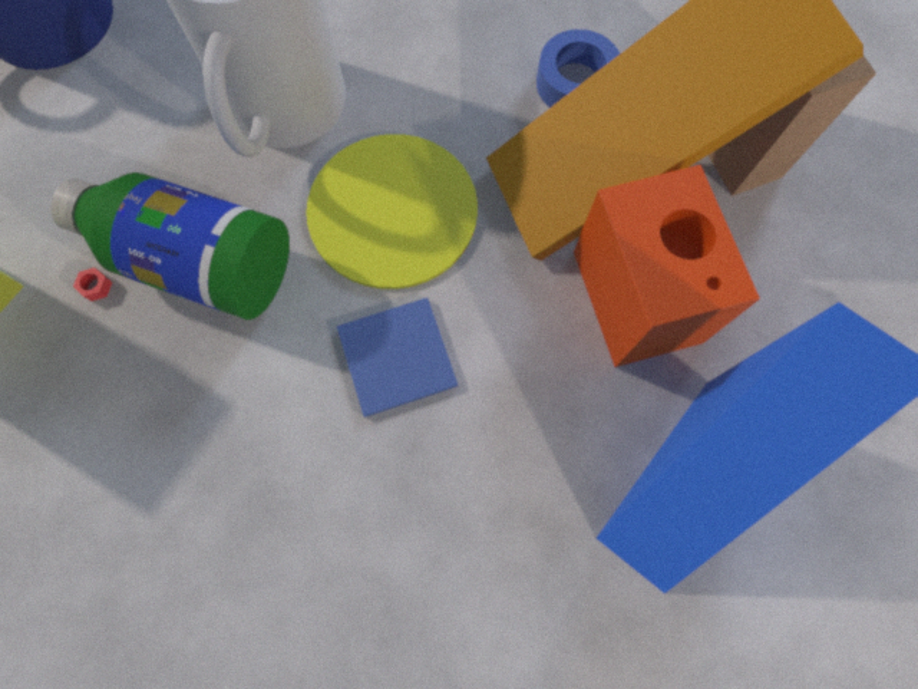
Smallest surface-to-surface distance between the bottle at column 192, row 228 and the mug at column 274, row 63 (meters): 0.027
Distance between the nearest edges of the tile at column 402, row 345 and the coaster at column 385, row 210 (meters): 0.011
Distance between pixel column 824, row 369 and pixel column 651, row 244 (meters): 0.094
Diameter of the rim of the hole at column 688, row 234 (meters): 0.027
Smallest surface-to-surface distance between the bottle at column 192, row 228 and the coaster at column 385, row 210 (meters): 0.015
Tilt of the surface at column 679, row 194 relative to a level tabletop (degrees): 0
